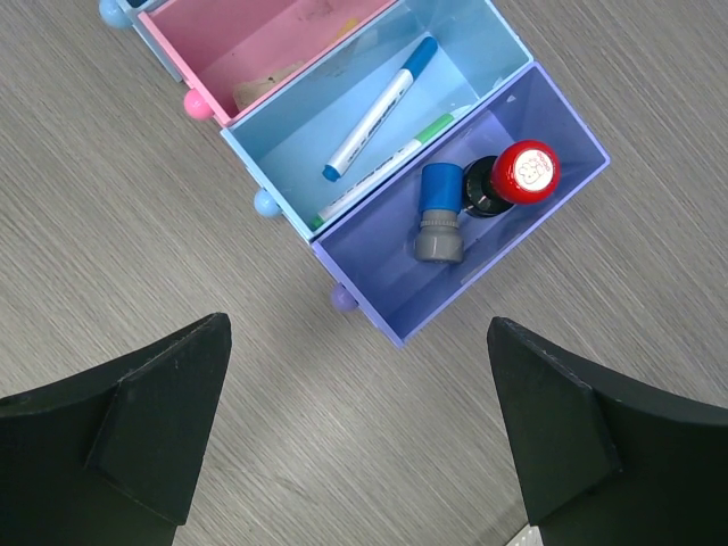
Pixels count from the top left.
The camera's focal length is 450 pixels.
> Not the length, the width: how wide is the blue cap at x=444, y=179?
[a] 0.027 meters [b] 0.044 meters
[a]
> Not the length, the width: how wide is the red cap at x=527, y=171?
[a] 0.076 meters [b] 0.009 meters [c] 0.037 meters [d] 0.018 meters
[c]
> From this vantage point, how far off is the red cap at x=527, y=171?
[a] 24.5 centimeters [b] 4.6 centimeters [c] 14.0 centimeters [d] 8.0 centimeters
[a]
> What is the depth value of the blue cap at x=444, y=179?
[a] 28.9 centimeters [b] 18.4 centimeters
[a]
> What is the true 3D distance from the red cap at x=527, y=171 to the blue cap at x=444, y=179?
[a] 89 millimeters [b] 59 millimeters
[b]
